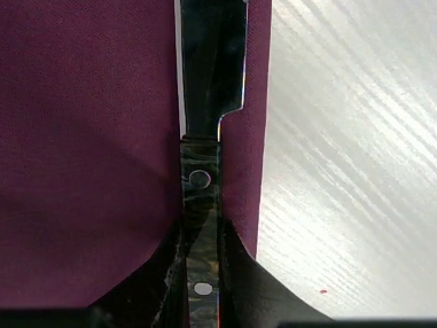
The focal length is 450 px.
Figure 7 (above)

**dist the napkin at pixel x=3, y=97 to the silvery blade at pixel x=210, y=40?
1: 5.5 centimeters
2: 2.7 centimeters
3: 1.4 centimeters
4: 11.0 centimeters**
1

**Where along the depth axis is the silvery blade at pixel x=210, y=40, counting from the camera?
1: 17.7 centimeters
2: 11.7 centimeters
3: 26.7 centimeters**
2

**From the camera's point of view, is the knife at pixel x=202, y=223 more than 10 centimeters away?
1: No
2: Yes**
2

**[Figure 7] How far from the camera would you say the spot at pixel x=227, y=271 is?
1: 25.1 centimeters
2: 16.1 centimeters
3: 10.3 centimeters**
3

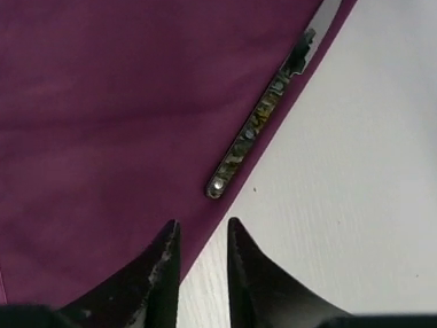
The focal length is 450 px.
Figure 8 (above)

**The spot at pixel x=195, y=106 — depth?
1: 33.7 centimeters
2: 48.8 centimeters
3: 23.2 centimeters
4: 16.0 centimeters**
1

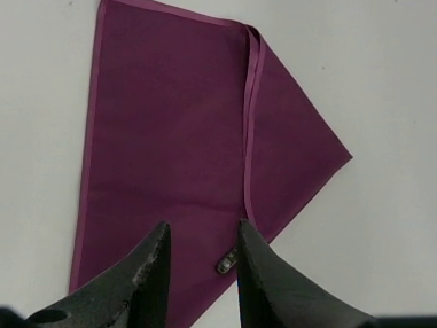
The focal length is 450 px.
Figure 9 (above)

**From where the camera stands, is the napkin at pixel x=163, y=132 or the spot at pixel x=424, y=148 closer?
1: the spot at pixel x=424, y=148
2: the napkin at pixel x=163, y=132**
2

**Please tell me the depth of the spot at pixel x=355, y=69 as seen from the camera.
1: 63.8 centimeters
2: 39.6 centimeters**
1

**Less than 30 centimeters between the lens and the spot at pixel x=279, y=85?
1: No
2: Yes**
1

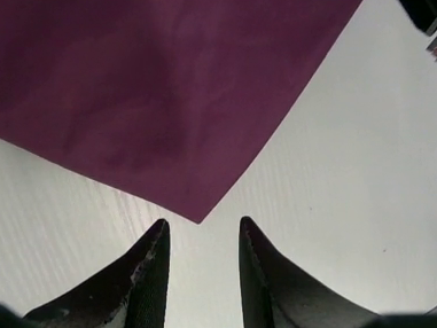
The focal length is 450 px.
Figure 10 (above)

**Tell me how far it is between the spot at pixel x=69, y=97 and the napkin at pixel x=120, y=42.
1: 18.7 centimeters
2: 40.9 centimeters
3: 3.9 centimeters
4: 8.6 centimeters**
3

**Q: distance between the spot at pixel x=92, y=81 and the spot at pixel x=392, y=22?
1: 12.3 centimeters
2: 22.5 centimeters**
2

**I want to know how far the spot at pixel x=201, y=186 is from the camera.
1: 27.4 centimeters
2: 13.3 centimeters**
1

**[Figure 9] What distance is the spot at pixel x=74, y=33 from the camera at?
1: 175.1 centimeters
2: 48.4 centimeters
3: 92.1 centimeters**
2

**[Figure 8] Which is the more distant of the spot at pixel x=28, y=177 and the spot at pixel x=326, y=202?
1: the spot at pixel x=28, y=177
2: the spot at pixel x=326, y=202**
2

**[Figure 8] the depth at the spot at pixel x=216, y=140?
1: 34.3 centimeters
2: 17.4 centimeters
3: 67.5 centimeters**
1

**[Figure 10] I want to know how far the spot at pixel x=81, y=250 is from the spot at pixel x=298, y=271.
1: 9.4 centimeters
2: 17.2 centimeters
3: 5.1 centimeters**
2

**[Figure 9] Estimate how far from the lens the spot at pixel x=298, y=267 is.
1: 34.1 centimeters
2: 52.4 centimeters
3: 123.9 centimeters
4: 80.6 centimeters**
2

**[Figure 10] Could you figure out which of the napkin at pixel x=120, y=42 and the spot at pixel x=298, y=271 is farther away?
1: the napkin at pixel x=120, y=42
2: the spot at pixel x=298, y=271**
1

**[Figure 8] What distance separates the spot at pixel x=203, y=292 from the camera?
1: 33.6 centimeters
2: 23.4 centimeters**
1

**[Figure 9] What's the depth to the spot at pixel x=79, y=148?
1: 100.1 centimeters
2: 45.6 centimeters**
2

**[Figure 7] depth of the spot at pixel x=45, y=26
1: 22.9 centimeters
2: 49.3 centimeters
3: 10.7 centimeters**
3

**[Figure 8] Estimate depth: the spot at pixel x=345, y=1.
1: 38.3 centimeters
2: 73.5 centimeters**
1

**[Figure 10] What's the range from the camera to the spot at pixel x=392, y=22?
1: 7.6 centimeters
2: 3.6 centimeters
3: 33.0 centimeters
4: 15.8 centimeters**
3

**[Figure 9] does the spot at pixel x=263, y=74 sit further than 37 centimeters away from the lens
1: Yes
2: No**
1

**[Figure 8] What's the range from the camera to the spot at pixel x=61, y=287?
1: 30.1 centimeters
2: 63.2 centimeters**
1

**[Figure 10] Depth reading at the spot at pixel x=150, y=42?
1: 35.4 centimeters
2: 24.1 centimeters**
2

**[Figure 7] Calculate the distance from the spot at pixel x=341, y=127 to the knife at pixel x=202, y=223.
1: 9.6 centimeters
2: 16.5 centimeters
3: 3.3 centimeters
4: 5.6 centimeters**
4

